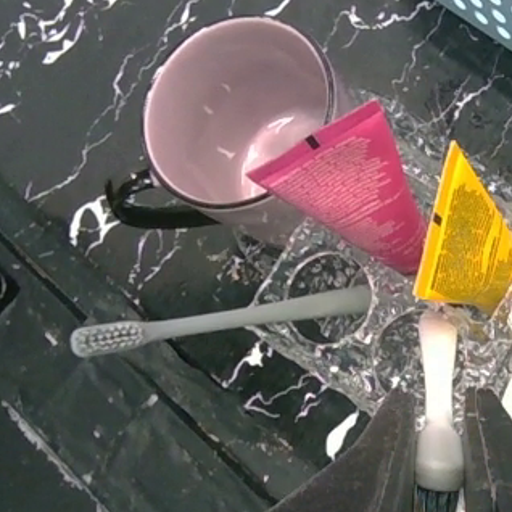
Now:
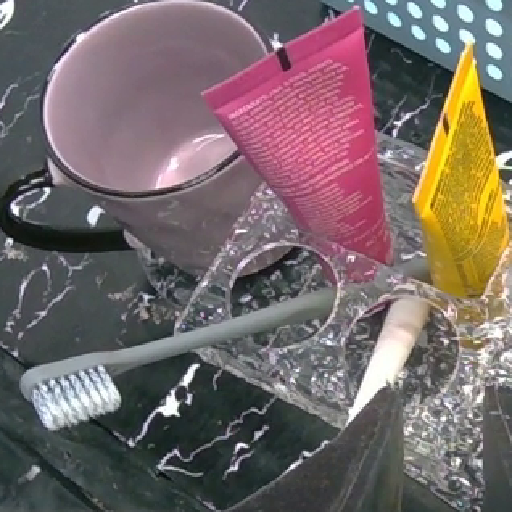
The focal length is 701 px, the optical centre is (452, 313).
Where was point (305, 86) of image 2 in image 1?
[334, 156]
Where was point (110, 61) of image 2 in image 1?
[198, 70]
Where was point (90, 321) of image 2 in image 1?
[193, 278]
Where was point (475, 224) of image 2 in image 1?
[479, 274]
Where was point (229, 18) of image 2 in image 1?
[290, 33]
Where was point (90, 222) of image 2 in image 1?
hidden
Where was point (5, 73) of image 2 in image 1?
[122, 43]
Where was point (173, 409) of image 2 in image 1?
[257, 360]
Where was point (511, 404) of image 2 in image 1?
moved
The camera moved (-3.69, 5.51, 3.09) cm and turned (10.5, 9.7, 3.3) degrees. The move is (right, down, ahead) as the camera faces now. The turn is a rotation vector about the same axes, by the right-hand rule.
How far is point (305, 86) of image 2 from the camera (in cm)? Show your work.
Match in image 1: (334, 156)
Lens distortion: small
With the camera's turn undone = (334, 156) rotated by (-10.5, -9.7, -3.3) degrees = (206, 294)
Shift in y = 294 - 86 = 208 px
Pixels from centre = 294 - 313 = -19 px
Depth = (focal length * move down - pixels from centre * move ahead) / shift = (701 * 5.51 - (-19) * 3.09) / 208 = (3862.51 - (-58.71)) / 208 = 3921.22 / 208 = 18.9 cm
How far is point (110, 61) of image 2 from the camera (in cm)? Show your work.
Match in image 1: (198, 70)
Lens distortion: small
With the camera's turn undone = (198, 70) rotated by (-10.5, -9.7, -3.3) degrees = (58, 212)
Shift in y = 212 - 61 = 151 px
Pixels from centre = 212 - 313 = -101 px
Depth = (focal length * move down - pixels from centre * move ahead) / shift = (701 * 5.51 - (-101) * 3.09) / 151 = (3862.51 - (-312.09)) / 151 = 4174.6 / 151 = 27.6 cm
